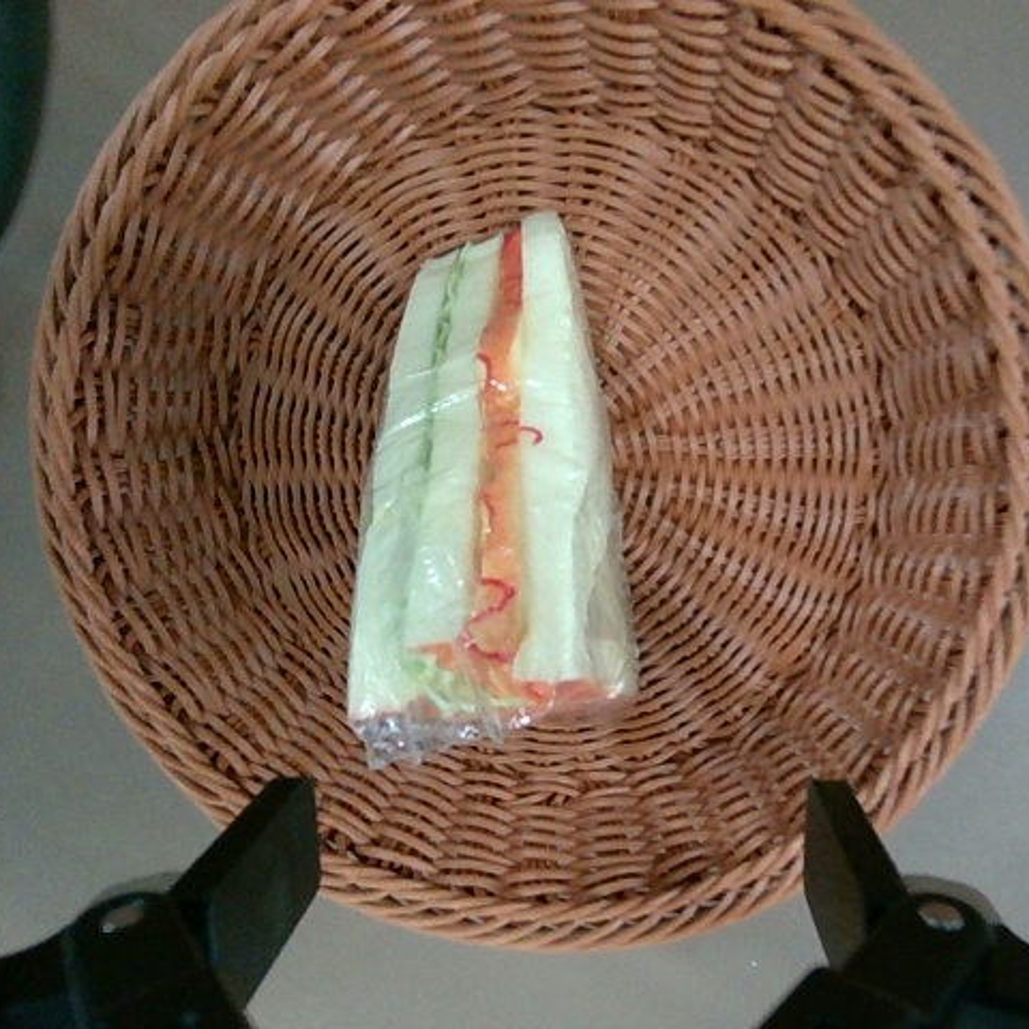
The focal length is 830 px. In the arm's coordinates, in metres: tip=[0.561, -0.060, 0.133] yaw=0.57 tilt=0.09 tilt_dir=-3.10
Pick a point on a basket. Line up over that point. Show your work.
Basket: pixel (882, 451)
Going straight down, the gripper lands at: (623, 629)
Gap right in the picture ≈ 0.085 m
Gap up in the picture ≈ 0.063 m
Picture right, in the arm's axes = (cos(yaw), sin(yaw)) = (cos(0.57), sin(0.57)) = (0.842, 0.540)
Picture up, in the arm's axes = (-sin(yaw), cos(yaw)) = (-0.540, 0.842)
Move = gap right × picture right + gap up × picture up = 0.085 × (0.842, 0.540) + 0.063 × (-0.540, 0.842) = (0.038, 0.099) m
Goal = tip + move = (0.561, -0.060) + (0.038, 0.099) = (0.599, 0.039) m
Length of the move = √(0.038² + 0.099²) = 0.106 m
Lined up already (within 0.02 m)? 0.106 ≥ 0.02, so no
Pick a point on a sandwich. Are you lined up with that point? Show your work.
Sandwich: pixel (491, 504)
Going straight down, the gripper lands at: (623, 629)
Gap right in the picture ≈ -0.019 m
Gap up in the picture ≈ 0.055 m
Picture right, in the arm's axes = (cos(yaw), sin(yaw)) = (cos(0.57), sin(0.57)) = (0.842, 0.540)
Picture up, in the arm's axes = (-sin(yaw), cos(yaw)) = (-0.540, 0.842)
Move = gap right × picture right + gap up × picture up = -0.019 × (0.842, 0.540) + 0.055 × (-0.540, 0.842) = (-0.046, 0.036) m
Goal = tip + move = (0.561, -0.060) + (-0.046, 0.036) = (0.515, -0.024) m
Length of the move = √((-0.046)² + 0.036²) = 0.058 m
Lined up (within 0.02 m)? 0.058 ≥ 0.02, so no
